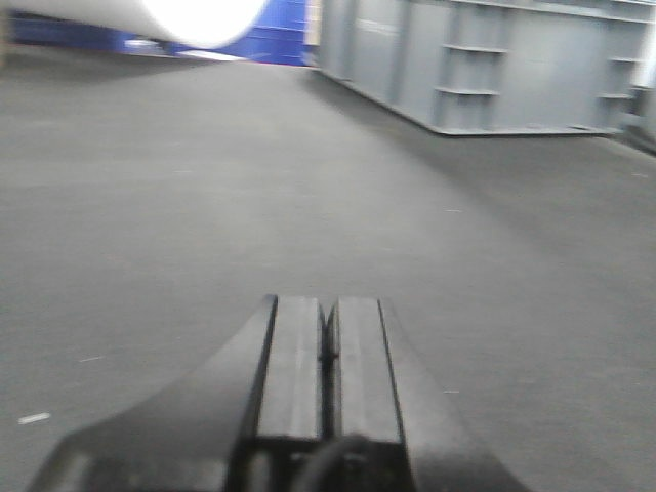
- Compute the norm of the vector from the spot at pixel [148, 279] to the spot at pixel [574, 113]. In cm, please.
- Roughly 79.0 cm
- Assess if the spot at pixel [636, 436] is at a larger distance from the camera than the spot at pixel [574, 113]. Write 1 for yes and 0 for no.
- 0
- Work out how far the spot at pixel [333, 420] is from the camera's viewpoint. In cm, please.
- Roughly 7.3 cm
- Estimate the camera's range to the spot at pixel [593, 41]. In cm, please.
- Roughly 81.8 cm
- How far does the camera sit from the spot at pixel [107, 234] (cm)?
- Roughly 41.4 cm
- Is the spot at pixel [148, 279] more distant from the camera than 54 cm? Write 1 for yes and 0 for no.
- 0
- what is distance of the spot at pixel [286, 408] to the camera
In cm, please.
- Roughly 7.5 cm
